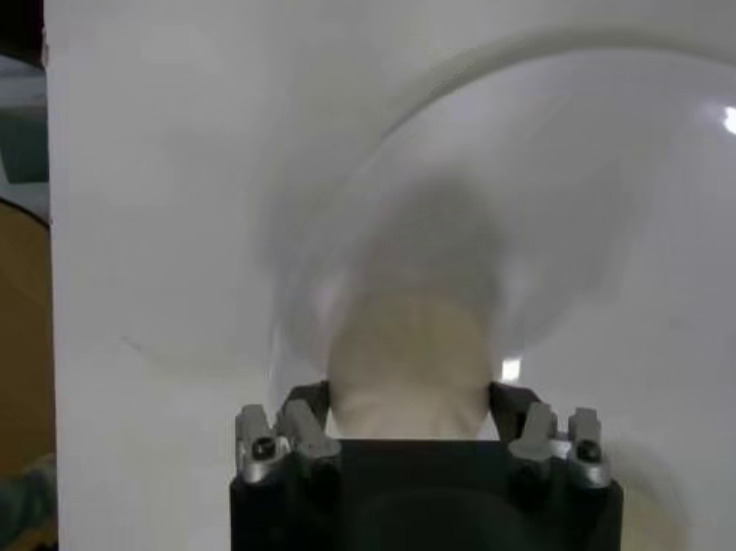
Q1. Which has the larger distance to the camera, the surface at (32, 399) or the surface at (571, 122)?
A1. The surface at (32, 399), it's more distant.

Q2. I need the actual distance from the surface at (649, 265) to the surface at (300, 77), not the on-screen one. Measure in centimetres.
A2. I get 20.1cm.

Q3. Check whether the distance from the camera to the surface at (300, 77) is below 20cm. True or false?
A3. false

Q4. Along the viewing direction, how far away is the surface at (649, 265) (centimetres)?
A4. Close to 23.7cm.

Q5. How far back from the lens is the surface at (735, 440) (centimetres)?
A5. The depth is 23.7cm.

Q6. What distance is the surface at (219, 246) from the camera at (centimetres)?
A6. Roughly 26.4cm from the viewpoint.

Q7. From the camera, how far is the surface at (285, 169) (centimetres)?
A7. About 25.9cm.

